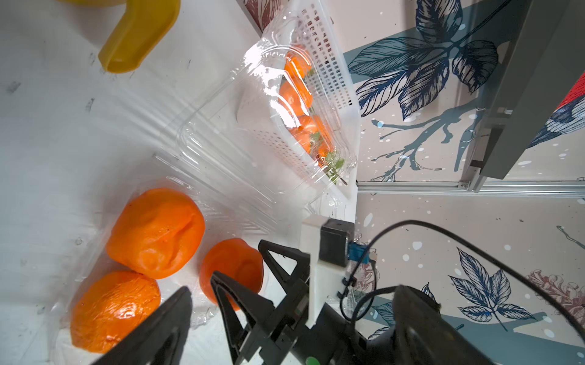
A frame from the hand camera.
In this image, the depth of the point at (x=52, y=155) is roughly 15.9 centimetres.
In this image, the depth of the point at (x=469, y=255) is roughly 69.8 centimetres.
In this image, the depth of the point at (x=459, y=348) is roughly 6.1 centimetres.
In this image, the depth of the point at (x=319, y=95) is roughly 50.3 centimetres.
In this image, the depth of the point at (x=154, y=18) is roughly 13.4 centimetres.
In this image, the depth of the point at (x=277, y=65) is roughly 23.9 centimetres.
